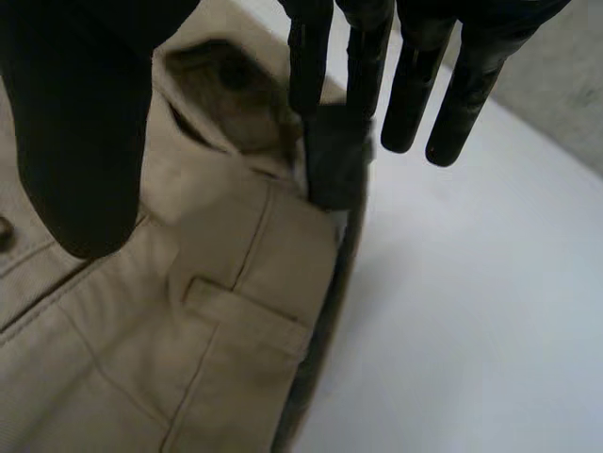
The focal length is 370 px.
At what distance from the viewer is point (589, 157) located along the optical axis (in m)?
0.535

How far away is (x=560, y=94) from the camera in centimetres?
53.4

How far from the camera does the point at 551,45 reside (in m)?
0.521

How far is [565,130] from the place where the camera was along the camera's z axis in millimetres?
543

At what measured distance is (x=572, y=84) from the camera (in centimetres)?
52.0

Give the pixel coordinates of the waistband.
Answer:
(255, 244)

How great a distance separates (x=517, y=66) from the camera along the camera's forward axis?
55.9 cm
